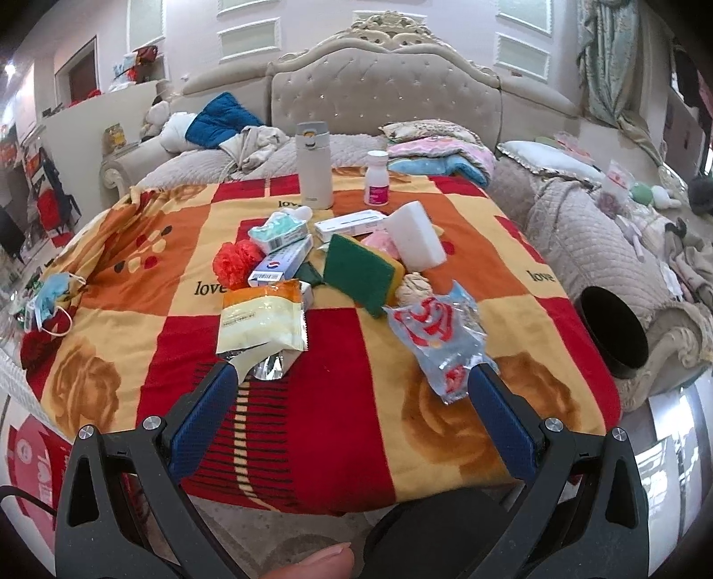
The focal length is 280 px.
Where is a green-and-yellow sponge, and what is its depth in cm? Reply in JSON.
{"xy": [362, 273], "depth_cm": 31.8}
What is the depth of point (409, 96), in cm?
129.6
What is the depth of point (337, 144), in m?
1.250
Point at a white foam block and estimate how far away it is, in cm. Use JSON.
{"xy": [414, 236], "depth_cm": 33.9}
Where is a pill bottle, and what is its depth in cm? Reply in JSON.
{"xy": [377, 178], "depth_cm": 49.4}
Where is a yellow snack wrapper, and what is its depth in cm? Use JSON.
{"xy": [262, 324], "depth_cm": 24.8}
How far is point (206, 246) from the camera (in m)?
0.430
